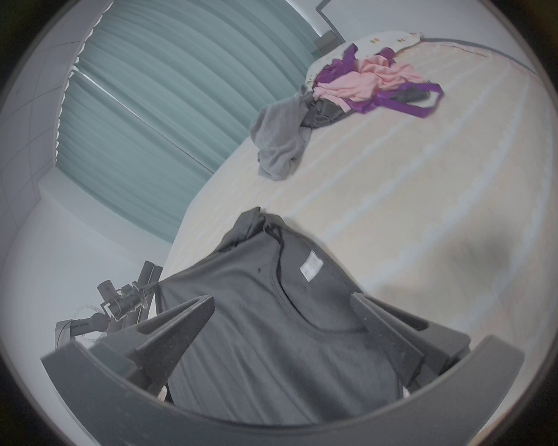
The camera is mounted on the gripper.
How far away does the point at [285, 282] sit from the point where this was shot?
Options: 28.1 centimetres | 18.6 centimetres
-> 18.6 centimetres
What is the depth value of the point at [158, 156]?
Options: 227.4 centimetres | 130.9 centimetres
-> 130.9 centimetres
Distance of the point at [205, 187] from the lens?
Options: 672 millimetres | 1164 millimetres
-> 1164 millimetres
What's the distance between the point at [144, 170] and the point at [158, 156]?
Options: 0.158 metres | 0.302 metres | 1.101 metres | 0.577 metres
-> 0.302 metres
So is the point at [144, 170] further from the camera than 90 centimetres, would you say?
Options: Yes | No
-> Yes
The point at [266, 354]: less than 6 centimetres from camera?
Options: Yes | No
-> No
